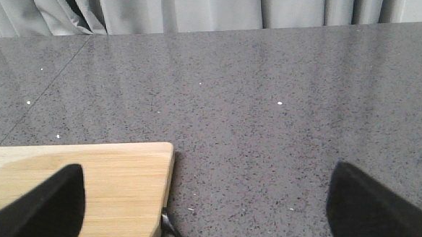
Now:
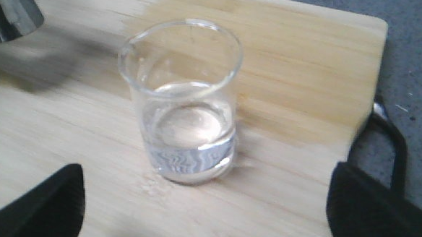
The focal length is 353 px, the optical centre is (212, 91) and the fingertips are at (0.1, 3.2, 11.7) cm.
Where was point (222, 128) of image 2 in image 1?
out of view
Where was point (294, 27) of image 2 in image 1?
[105, 168]
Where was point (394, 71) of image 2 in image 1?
[184, 178]
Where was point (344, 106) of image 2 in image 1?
[140, 227]
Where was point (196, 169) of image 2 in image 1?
out of view
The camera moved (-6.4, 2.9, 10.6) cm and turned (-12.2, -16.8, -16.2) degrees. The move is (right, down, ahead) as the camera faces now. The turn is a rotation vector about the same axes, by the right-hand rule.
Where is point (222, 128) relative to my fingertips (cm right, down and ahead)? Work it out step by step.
In image 1: out of view, so can't triangulate
Depth ≈ 16.0 cm
Right of the camera = (x - centre x) * depth / focal length = (222 - 212) * 16.0 / 353 = 0.5 cm
Down from the camera = (y - centre y) * depth / focal length = (128 - 91) * 16.0 / 353 = 1.7 cm
From the fingertips = (right, down, depth) - fingertips = (0.5, 1.7, 16.0) - (0.1, 3.2, 11.7) = (0.4, -1.5, 4.3) cm
Would closing now pinch that exact spot? no
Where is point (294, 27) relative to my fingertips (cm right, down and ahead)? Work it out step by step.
In image 1: (105, 168)
Lens distortion: small
Corrected for the turn = (105, 168) rotated by (12.2, 16.8, 16.2) degrees = (206, 74)
Disparity in x = 206 - 294 = -88 px
Pixels from centre = 206 - 212 = -6 px
Depth = (focal length * move right - pixels from centre * move ahead) / disparity = (353 * (-6.4) - (-6) * 10.6) / (-88) = (-2259.2 - (-63.6)) / (-88) = -2195.6 / (-88) = 24.9 cm
Right of the camera = (x - centre x) * depth / focal length = (294 - 212) * 24.9 / 353 = 5.8 cm
Down from the camera = (y - centre y) * depth / focal length = (27 - 91) * 24.9 / 353 = -4.5 cm
From the fingertips = (right, down, depth) - fingertips = (5.8, -4.5, 24.9) - (0.1, 3.2, 11.7) = (5.7, -7.7, 13.2) cm
Would closing now pinch that exact spot? no
